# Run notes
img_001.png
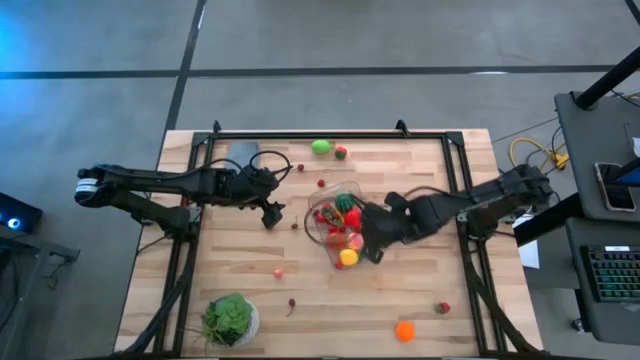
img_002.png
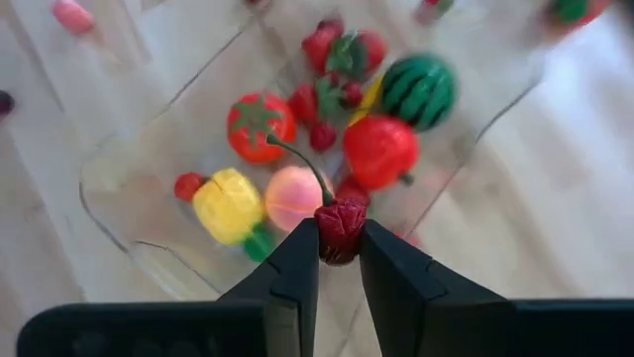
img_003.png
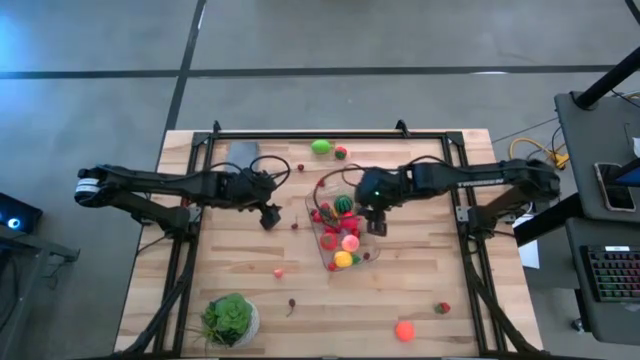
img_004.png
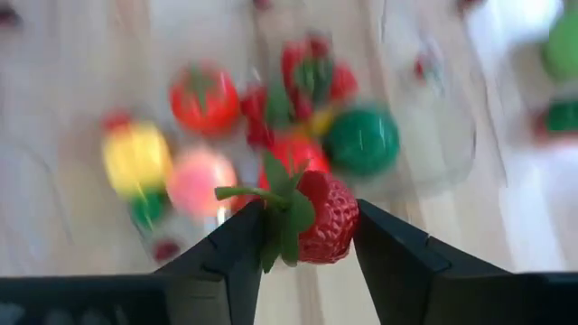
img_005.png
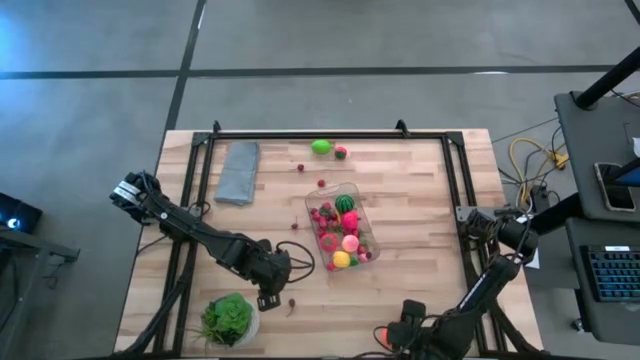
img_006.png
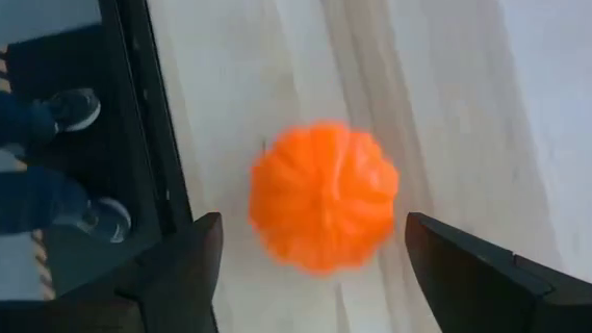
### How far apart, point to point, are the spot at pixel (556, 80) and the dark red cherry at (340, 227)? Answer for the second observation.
33.7 centimetres

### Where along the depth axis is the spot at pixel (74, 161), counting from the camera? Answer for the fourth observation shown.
26.0 centimetres

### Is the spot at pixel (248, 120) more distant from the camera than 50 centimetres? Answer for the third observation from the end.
nope

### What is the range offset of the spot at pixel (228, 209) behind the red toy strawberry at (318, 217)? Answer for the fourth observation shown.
14.4 centimetres

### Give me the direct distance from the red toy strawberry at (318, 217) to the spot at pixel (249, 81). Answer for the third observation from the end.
21.5 centimetres

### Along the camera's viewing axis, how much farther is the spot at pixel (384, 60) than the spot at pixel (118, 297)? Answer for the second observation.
5.0 centimetres

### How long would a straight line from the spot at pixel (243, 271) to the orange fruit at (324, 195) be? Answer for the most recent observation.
5.4 centimetres

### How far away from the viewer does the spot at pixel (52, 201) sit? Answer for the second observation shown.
26.4 centimetres

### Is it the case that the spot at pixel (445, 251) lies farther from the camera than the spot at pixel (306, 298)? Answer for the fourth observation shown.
nope

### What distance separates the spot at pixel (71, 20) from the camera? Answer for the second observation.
27.6 centimetres

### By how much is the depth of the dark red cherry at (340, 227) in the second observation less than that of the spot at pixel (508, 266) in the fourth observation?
15.9 centimetres

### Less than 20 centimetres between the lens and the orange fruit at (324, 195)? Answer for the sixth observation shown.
yep

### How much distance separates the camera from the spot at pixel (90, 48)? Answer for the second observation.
28.6 centimetres

